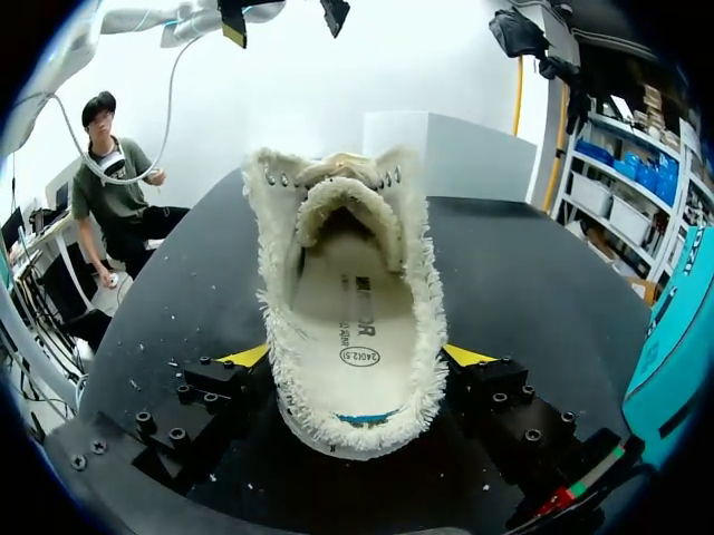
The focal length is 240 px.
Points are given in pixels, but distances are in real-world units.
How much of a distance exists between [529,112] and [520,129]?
0.20 m

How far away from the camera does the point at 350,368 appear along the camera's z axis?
0.09 m

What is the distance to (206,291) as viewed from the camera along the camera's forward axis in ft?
0.54

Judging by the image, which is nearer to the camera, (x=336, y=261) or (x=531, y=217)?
(x=336, y=261)

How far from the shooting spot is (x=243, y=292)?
16.6 cm

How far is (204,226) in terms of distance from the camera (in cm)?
26.1

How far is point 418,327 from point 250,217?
10.38 inches

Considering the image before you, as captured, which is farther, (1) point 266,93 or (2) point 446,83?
(2) point 446,83

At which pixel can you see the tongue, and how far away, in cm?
(340, 195), 11.6 cm

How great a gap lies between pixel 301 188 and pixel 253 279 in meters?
0.08

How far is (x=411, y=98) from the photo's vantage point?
1.21m

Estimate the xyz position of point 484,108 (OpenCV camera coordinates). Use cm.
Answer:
(91.2, -113.2, 124.6)

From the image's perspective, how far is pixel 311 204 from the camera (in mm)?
115

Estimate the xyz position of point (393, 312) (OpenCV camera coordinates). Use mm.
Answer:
(18, 24, 119)

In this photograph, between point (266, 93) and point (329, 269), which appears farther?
point (266, 93)

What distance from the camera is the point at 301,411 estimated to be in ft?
0.22

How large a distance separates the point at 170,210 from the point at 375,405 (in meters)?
1.31

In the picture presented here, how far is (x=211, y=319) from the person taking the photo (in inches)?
5.53

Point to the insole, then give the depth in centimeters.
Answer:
(351, 313), 12.0 centimeters
